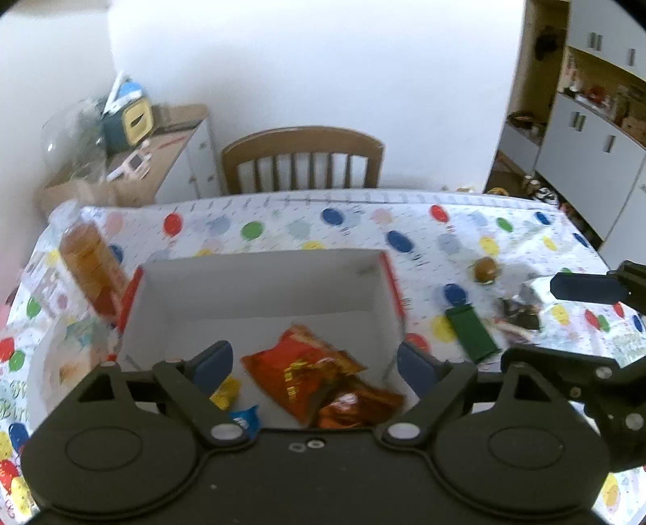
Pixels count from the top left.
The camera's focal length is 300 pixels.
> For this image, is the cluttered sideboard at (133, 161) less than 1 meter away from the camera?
Yes
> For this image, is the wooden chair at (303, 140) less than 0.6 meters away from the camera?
No
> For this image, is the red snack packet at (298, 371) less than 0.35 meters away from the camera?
Yes
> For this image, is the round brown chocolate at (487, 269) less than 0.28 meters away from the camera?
No
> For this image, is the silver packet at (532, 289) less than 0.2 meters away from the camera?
No
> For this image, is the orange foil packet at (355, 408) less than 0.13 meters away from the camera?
No
